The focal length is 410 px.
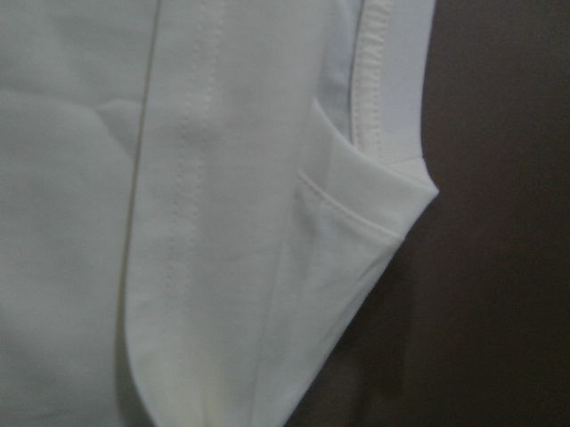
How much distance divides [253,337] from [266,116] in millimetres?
76

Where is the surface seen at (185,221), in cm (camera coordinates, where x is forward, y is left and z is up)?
(13.6, 3.3, -0.3)

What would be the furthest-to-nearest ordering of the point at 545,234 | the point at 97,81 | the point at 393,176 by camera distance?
1. the point at 545,234
2. the point at 393,176
3. the point at 97,81

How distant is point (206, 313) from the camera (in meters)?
0.139

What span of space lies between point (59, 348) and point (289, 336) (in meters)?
0.074

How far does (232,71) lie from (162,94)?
0.024 meters

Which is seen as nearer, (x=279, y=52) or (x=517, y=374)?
(x=279, y=52)

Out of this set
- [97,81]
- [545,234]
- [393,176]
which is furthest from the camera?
[545,234]

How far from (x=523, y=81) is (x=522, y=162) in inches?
1.29

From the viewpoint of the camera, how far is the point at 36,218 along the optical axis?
0.412 feet

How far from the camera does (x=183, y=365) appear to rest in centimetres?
13.9

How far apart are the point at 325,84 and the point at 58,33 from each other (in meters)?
0.085

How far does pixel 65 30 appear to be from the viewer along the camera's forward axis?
12.4cm

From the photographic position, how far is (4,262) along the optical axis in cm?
12.4

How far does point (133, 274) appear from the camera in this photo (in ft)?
0.437

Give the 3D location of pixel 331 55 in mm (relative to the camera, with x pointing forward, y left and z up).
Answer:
(144, -16, 55)

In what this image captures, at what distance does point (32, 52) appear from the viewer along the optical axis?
122mm

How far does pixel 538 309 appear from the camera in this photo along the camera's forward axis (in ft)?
0.582

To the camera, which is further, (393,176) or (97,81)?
(393,176)

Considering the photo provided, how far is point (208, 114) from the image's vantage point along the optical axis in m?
0.134

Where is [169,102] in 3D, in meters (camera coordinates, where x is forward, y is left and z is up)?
(0.132, 0.037, 0.035)

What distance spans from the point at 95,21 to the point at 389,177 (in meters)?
0.109
